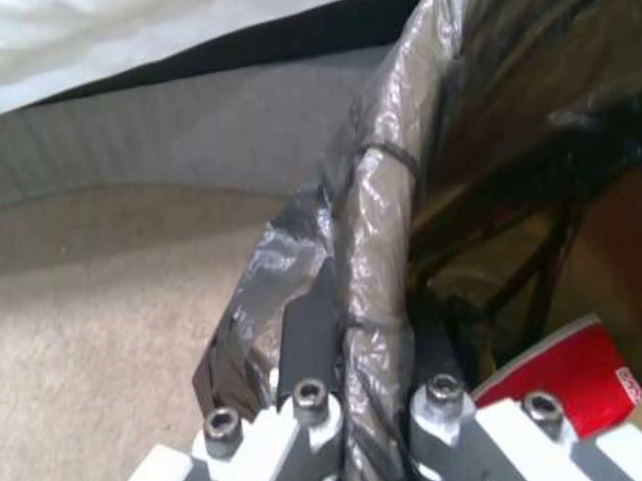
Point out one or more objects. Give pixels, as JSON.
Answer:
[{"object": "liner", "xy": [378, 202]}]

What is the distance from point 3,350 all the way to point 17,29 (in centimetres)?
35.9

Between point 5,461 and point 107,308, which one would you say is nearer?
point 5,461

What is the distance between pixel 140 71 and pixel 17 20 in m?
0.17

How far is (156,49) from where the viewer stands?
1.526ft

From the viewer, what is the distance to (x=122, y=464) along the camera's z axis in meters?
0.52

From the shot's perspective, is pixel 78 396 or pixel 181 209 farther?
pixel 181 209

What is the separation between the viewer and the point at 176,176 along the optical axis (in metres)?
0.71

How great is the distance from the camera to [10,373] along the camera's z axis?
58.3 centimetres

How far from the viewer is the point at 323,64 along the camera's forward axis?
0.54m

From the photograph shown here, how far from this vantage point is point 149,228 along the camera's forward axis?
693 mm

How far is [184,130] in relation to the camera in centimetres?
64.4

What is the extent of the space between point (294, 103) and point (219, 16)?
0.496 ft

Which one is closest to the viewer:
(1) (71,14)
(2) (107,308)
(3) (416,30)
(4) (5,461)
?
(3) (416,30)

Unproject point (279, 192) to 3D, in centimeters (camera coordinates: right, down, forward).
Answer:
(-6.4, -5.5, 69.3)

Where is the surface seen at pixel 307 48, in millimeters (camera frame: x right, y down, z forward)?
(-16, -167, 533)

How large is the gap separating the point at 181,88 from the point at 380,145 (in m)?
0.52

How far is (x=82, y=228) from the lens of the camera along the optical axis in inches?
27.67
